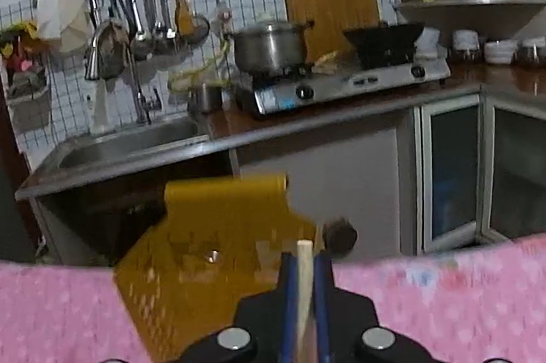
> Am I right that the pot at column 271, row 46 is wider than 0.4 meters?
no
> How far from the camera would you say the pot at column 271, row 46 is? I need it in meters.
roughly 1.23 meters
